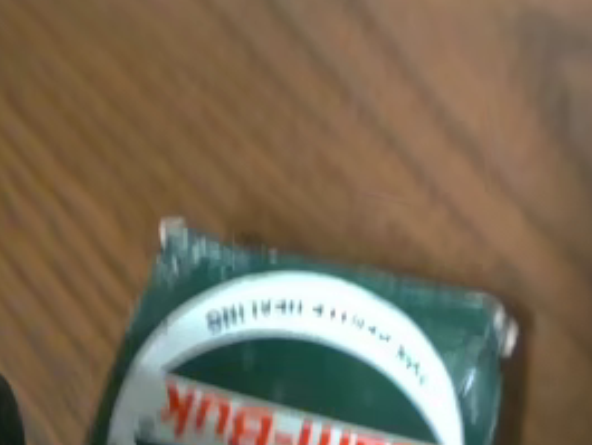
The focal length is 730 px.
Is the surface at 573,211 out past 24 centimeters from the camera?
No

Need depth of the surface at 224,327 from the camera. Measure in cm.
12.5 centimeters

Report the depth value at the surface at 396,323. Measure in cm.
12.6 centimeters

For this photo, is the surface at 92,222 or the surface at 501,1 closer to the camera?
The surface at 92,222

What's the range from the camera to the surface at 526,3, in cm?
18.8 centimeters

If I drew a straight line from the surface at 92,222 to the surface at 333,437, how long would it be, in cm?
7.3 centimeters

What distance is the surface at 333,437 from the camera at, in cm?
11.7 centimeters

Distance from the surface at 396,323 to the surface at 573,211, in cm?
6.1 centimeters

